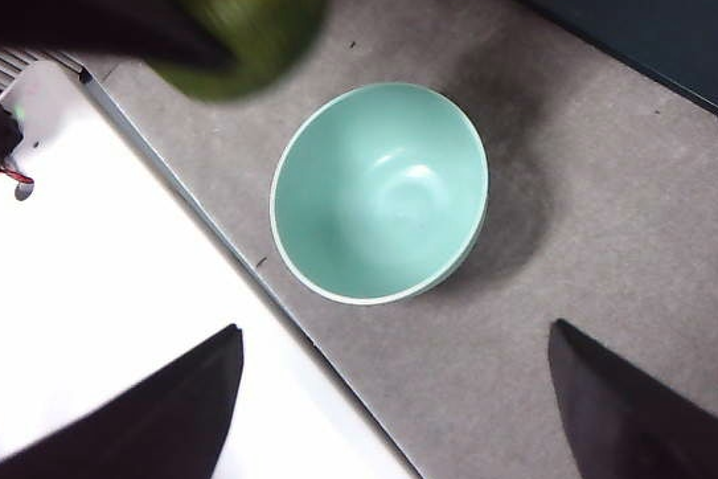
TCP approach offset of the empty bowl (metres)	0.232
